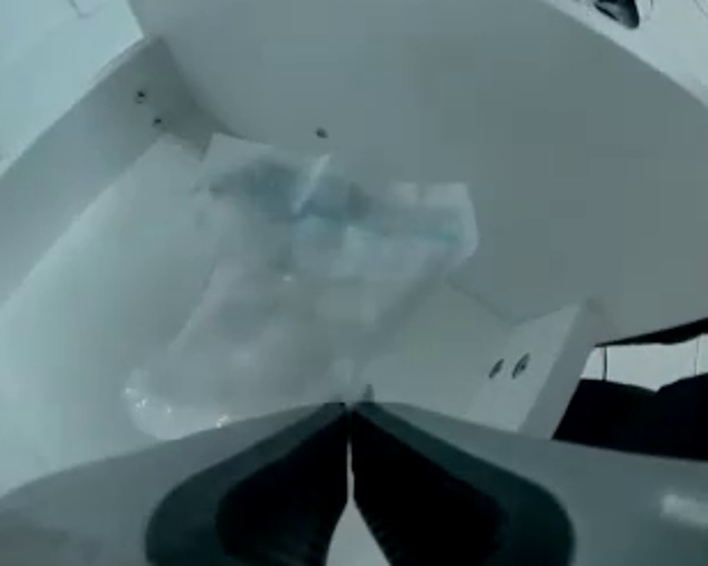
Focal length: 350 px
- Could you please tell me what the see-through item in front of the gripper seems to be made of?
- It seems to be made of thin, flexible plastic.
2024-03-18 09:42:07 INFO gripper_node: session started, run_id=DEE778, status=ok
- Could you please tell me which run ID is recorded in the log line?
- The run ID recorded in the log line is DEE778.
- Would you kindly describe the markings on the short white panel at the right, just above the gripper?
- It has two small dark marks side by side that look like holes.
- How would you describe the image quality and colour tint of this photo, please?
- Slightly blurry, with a cool blue-green tint.
- Verify: the point at column 125, row 31 has smaller depth from the camera than the point at column 104, row 178. True or false?
- false
- How far is the point at column 79, row 238 to the spot at pixel column 19, row 300 (cm)?
- 7.2 centimetres
- quick q: the spot at pixel column 19, row 300 under 13 centimetres from the cam? True or false?
- false
